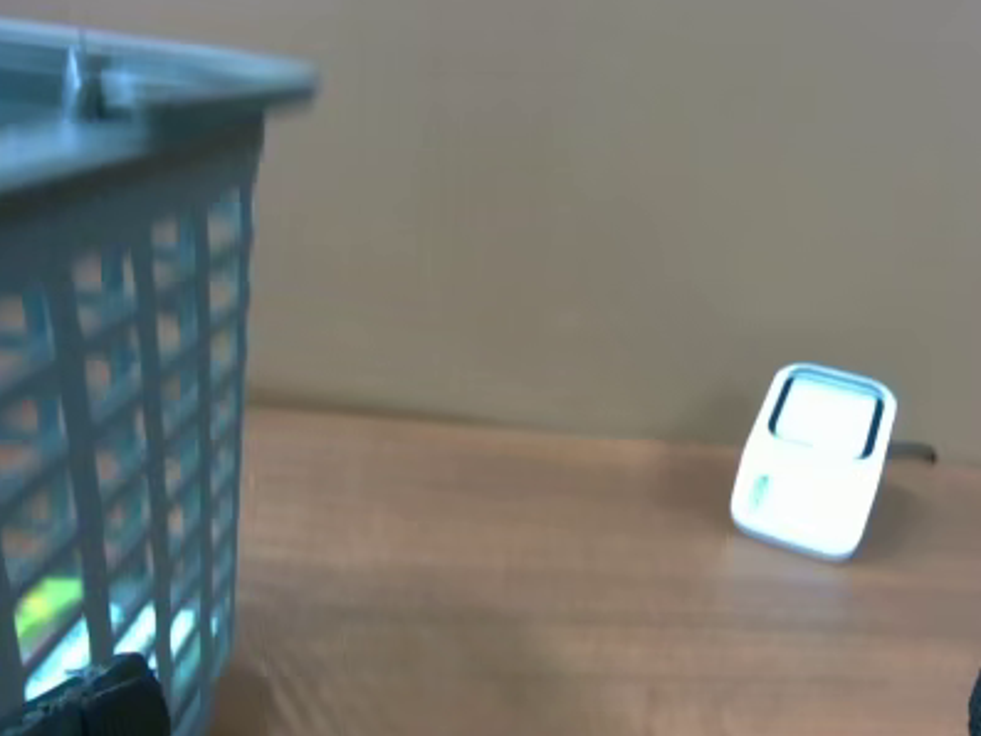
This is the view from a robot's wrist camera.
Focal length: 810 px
where's the grey-blue plastic basket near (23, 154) from the tool tip, lateral vertical and depth
A rough figure will do.
=> Should be 103 mm left, 50 mm up and 84 mm forward.
